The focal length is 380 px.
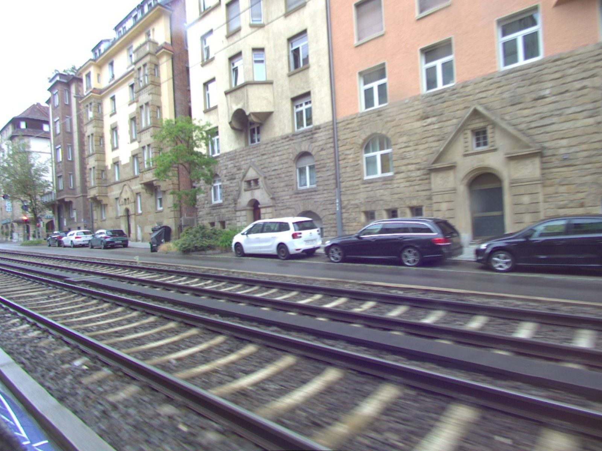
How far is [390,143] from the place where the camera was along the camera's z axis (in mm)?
17779

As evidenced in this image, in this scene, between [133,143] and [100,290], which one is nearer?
[100,290]

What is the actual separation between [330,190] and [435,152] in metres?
5.85

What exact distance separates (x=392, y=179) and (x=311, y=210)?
217 inches

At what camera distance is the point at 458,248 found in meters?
11.4

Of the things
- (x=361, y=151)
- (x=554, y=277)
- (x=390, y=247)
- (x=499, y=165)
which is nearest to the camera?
(x=554, y=277)

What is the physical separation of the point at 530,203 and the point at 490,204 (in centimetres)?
173

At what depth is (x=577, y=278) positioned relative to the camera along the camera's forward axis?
28.1 feet

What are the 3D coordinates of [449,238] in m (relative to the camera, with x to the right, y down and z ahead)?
(4.41, 0.36, 11.07)

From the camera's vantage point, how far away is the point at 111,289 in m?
9.32

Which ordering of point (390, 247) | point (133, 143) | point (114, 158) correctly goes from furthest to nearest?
1. point (114, 158)
2. point (133, 143)
3. point (390, 247)

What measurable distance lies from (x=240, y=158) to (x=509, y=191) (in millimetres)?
15844

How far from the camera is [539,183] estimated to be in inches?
514

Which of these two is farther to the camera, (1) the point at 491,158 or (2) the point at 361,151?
(2) the point at 361,151

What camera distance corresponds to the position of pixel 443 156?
1536cm

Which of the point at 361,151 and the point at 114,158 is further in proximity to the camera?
the point at 114,158

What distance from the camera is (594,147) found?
12.1 m

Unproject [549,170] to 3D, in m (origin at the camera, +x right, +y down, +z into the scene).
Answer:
(8.71, -1.86, 13.02)

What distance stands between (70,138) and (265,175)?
34.1 metres

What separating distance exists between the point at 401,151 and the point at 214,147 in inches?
596

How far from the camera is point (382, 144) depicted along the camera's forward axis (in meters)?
20.9

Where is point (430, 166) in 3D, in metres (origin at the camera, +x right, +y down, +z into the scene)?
(5.37, -2.39, 15.45)

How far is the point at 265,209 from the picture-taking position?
2242 centimetres
